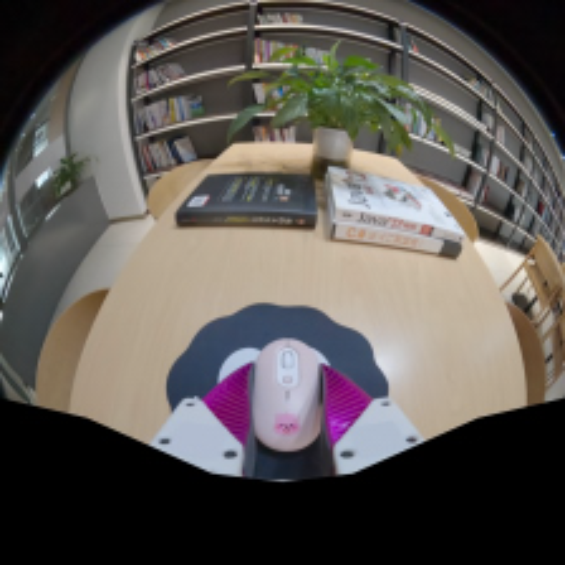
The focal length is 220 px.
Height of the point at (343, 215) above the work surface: 4 cm.
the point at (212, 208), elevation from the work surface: 3 cm.
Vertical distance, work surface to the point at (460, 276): 0 cm.
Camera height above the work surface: 21 cm.
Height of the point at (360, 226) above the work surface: 3 cm.
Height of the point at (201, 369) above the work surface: 0 cm.
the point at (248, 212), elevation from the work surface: 3 cm.
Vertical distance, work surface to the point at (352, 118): 18 cm.
